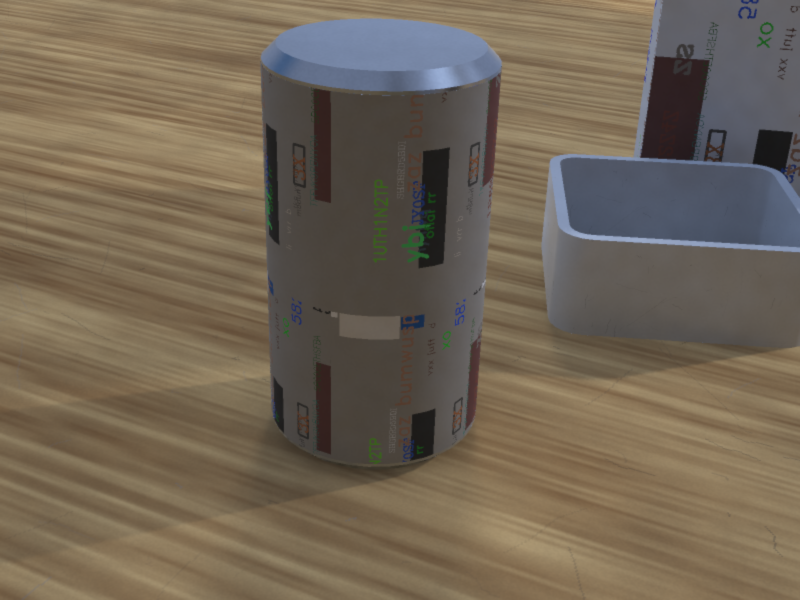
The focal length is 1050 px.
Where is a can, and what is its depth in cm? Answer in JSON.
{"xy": [377, 234], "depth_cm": 27.7}
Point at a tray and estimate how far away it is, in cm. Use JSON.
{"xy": [672, 271], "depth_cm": 38.1}
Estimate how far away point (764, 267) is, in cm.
37.7
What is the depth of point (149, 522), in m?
0.293
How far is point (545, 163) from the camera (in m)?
0.562
